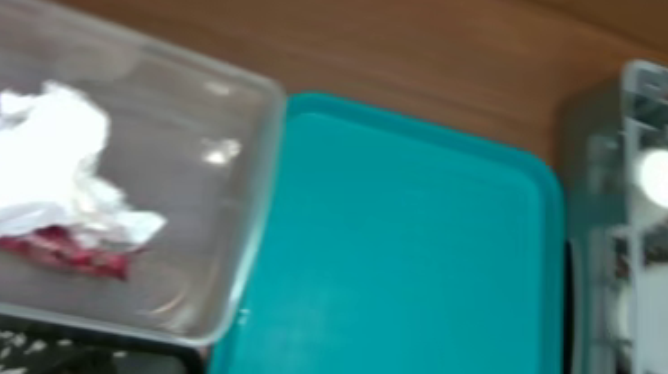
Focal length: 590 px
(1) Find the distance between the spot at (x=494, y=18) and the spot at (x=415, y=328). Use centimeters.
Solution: 35.4 cm.
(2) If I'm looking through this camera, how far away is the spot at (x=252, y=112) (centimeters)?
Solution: 50.0 cm.
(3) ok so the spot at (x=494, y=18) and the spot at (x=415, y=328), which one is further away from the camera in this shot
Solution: The spot at (x=494, y=18).
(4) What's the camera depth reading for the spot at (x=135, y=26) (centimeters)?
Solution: 51.9 cm.
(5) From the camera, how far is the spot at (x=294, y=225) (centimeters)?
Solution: 50.1 cm.
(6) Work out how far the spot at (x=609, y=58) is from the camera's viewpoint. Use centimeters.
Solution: 66.6 cm.
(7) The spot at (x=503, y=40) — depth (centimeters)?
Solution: 62.8 cm.
